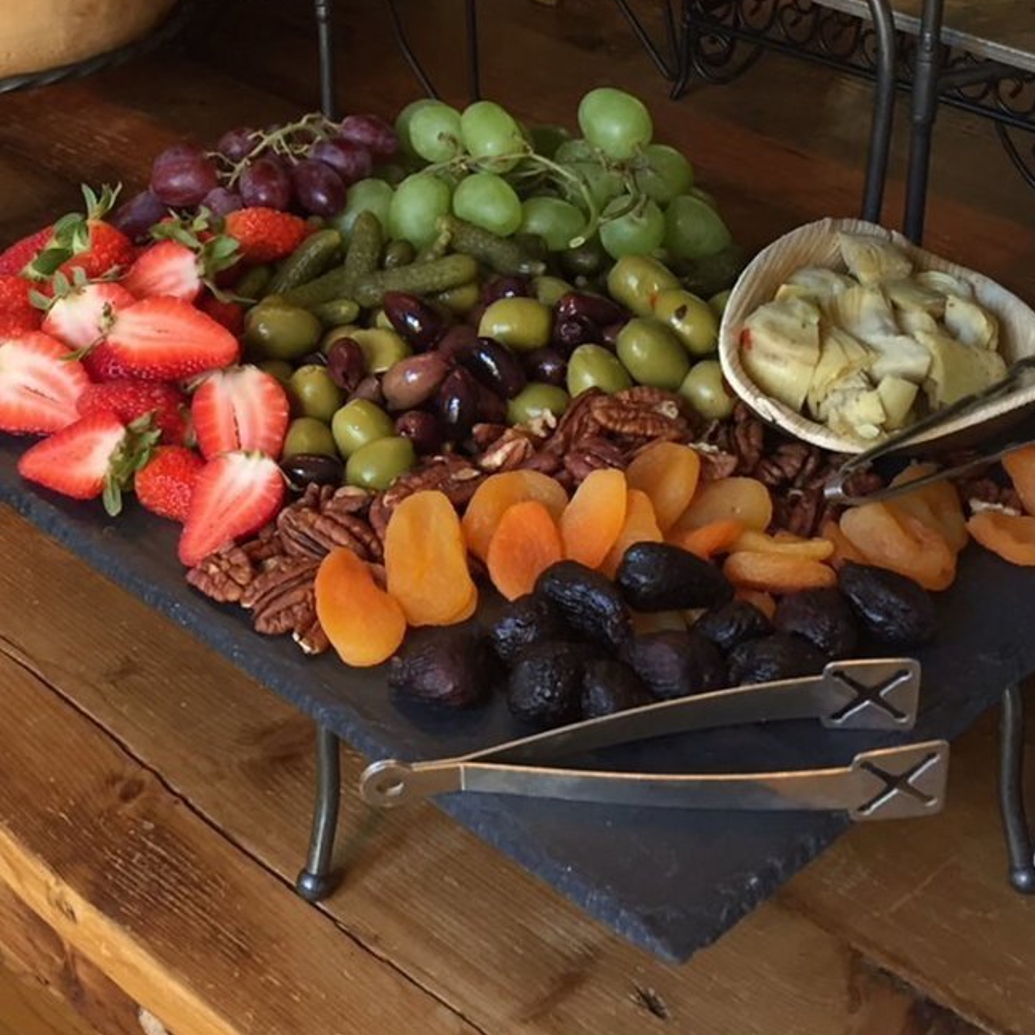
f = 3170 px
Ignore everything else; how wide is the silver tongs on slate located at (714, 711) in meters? 0.040
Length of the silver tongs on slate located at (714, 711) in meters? 0.208
